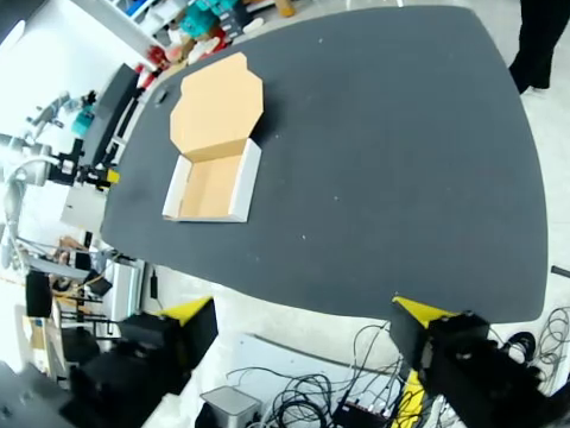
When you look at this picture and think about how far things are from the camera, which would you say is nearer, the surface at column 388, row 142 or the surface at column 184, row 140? the surface at column 388, row 142
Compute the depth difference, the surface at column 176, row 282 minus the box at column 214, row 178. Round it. approximately 106 cm
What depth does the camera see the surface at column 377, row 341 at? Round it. approximately 88 cm
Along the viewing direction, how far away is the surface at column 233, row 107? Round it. approximately 43 cm
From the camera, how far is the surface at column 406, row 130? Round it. approximately 33 cm
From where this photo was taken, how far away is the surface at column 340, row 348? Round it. approximately 95 cm
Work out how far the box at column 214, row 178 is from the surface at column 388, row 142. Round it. approximately 34 cm
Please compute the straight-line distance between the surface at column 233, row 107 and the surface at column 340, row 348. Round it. approximately 100 cm
